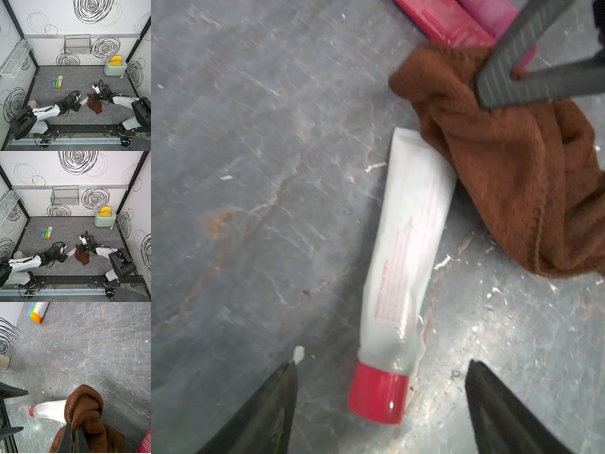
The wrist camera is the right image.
Question: Could you estimate how far the brown cloth seen at (530, 188) is from the camera? Reply in plain English.
Answer: Looking through the camera, the brown cloth seen at (530, 188) is about 13.0 cm away.

Question: what depth is the toothpaste tube seen at (409, 244) at
Reply in plain English.
Answer: Looking through the camera, the toothpaste tube seen at (409, 244) is about 13.5 cm away.

Question: I need the width of the toothpaste tube seen at (409, 244). Reply in plain English.
Answer: From the image, the width of the toothpaste tube seen at (409, 244) is estimated at 3.3 cm.

